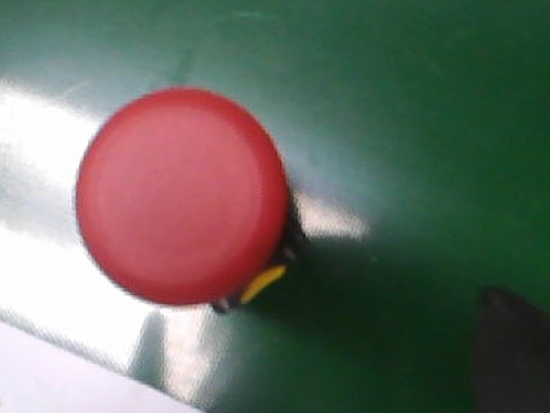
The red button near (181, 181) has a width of thirty-two millimetres.
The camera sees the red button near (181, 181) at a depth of one hundred seven millimetres.
